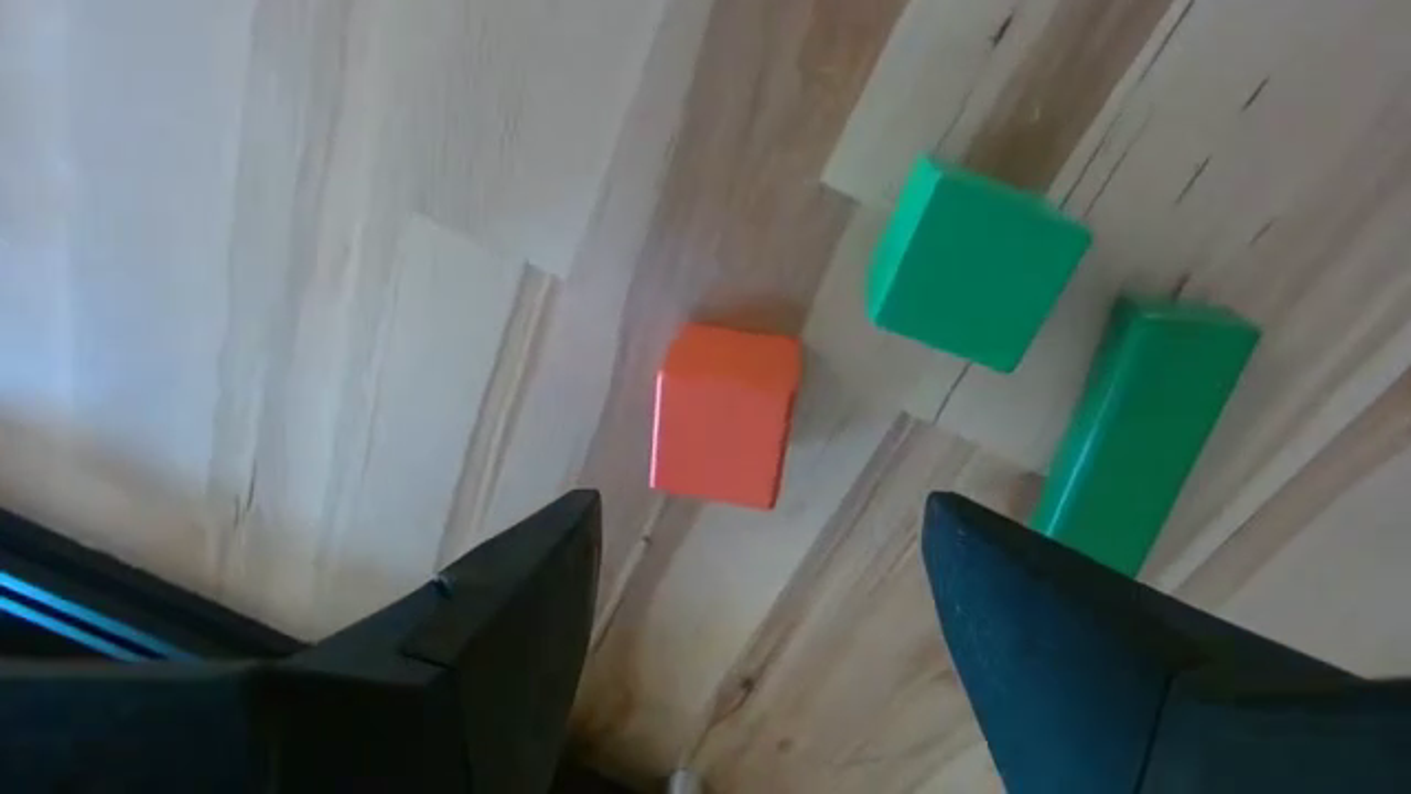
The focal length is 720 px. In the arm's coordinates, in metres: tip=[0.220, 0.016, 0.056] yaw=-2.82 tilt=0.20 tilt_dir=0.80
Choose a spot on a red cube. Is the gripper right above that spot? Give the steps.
Red cube: pixel (724, 413)
Spot straight below the gripper: (801, 383)
Offset right in the picture: about -0.017 m
Offset up in the picture: about -0.006 m
Picture right, in the arm's axes = (cos(yaw), sin(yaw)) = (cos(-2.82), sin(-2.82)) = (-0.949, -0.316)
Picture up, in the arm's axes = (-sin(yaw), cos(yaw)) = (0.316, -0.949)
Move = offset right * picture right + offset up * picture up = -0.017 * (-0.949, -0.316) + (-0.006) * (0.316, -0.949) = (0.014, 0.011) m
New position = tip + move = (0.220, 0.016) + (0.014, 0.011) = (0.234, 0.027) m
Distance to move = sqrt(0.014^2 + 0.011^2) = 0.018 m
Lined up (within 0.02 m)? 0.018 < 0.02, so yes
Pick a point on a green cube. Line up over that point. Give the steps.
Green cube: pixel (973, 261)
Spot straight below the gripper: (801, 383)
Offset right in the picture: about 0.031 m
Offset up in the picture: about 0.032 m
Picture right, in the arm's axes = (cos(yaw), sin(yaw)) = (cos(-2.82), sin(-2.82)) = (-0.949, -0.316)
Picture up, in the arm's axes = (-sin(yaw), cos(yaw)) = (0.316, -0.949)
Move = offset right * picture right + offset up * picture up = 0.031 * (-0.949, -0.316) + 0.032 * (0.316, -0.949) = (-0.019, -0.040) m
New position = tip + move = (0.220, 0.016) + (-0.019, -0.040) = (0.201, -0.024) m
Distance to move = sqrt((-0.019)^2 + (-0.040)^2) = 0.044 m
Lined up before moving (within 0.02 m)? 0.044 >= 0.02, so no
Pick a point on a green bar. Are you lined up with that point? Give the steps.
Green bar: pixel (1147, 431)
Spot straight below the gripper: (801, 383)
Offset right in the picture: about 0.075 m
Offset up in the picture: about -0.008 m
Picture right, in the arm's axes = (cos(yaw), sin(yaw)) = (cos(-2.82), sin(-2.82)) = (-0.949, -0.316)
Picture up, in the arm's axes = (-sin(yaw), cos(yaw)) = (0.316, -0.949)
Move = offset right * picture right + offset up * picture up = 0.075 * (-0.949, -0.316) + (-0.008) * (0.316, -0.949) = (-0.074, -0.016) m
New position = tip + move = (0.220, 0.016) + (-0.074, -0.016) = (0.146, 0.000) m
Distance to move = sqrt((-0.074)^2 + (-0.016)^2) = 0.076 m
Lined up (within 0.02 m)? 0.076 >= 0.02, so no
